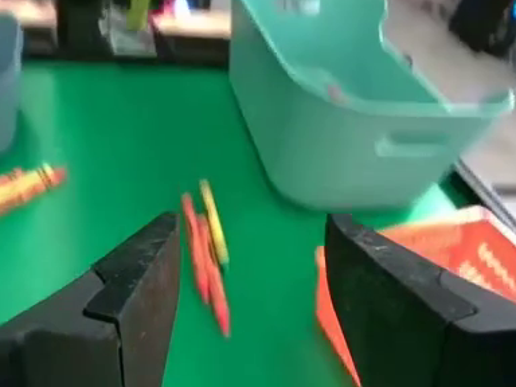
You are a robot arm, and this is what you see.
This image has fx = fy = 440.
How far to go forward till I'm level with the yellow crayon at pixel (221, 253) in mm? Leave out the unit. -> 175
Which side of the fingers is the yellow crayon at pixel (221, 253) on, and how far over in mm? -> left by 11
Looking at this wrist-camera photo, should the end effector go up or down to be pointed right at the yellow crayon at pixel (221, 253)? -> down
